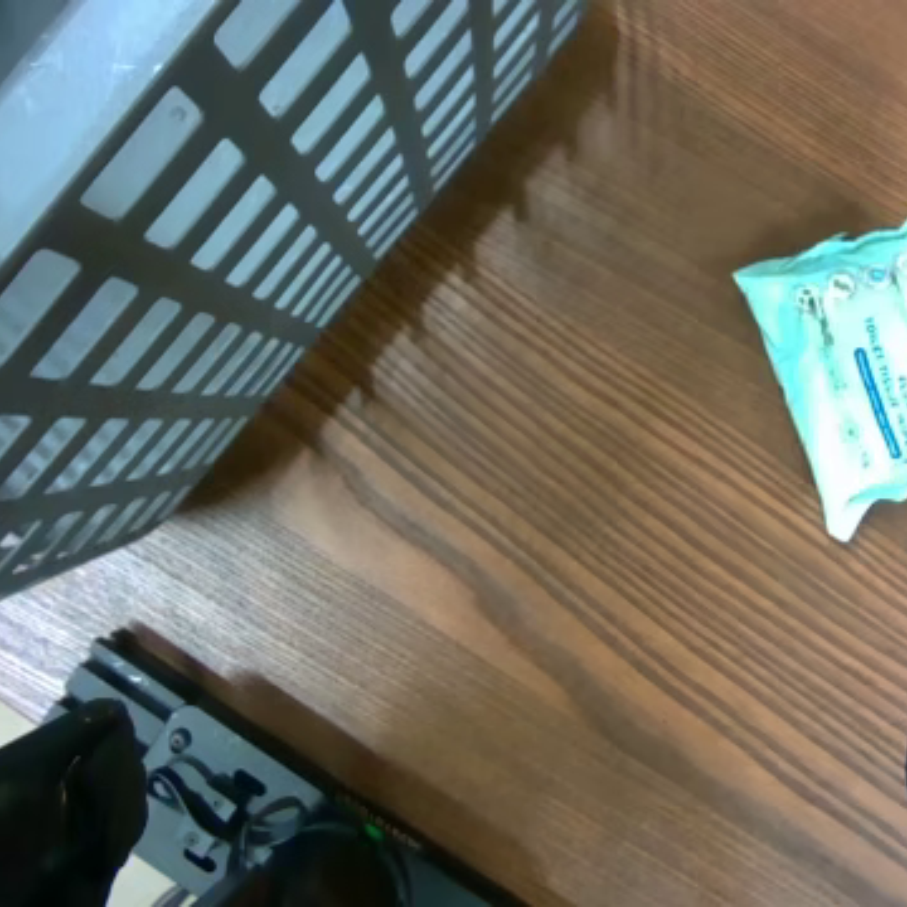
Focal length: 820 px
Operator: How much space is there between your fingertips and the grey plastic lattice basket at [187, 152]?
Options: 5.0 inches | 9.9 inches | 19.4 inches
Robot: 5.0 inches
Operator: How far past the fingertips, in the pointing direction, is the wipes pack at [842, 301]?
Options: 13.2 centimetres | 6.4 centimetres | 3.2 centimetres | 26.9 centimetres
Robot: 26.9 centimetres
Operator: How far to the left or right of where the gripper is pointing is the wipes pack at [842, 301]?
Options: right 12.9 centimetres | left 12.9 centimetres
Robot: right 12.9 centimetres
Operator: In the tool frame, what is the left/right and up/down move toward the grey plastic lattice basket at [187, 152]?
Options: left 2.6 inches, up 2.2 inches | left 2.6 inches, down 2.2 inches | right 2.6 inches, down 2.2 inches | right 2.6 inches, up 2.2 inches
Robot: left 2.6 inches, up 2.2 inches
